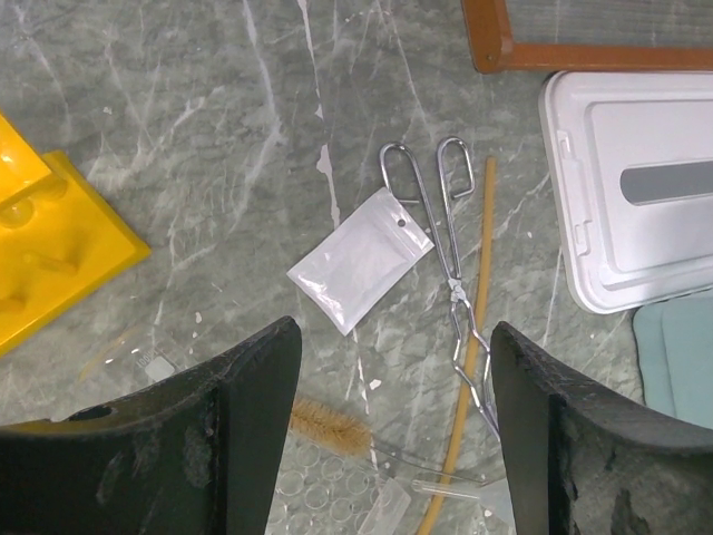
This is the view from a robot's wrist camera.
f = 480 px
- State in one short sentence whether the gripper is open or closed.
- The gripper is open.
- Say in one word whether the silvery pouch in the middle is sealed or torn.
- Sealed
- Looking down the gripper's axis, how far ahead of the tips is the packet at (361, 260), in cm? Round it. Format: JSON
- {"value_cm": 14}
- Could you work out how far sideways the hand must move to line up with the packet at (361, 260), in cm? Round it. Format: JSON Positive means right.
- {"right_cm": -3}
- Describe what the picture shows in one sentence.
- A gripper's two black fingers reach over a grey marbled surface holding a small silvery pouch, metal tongs, a thin wooden stick, a bristle brush, a yellow object, a white plastic lid-like item and other things.
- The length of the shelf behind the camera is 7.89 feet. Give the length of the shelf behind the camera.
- The shelf behind the camera is 7.89 feet long.
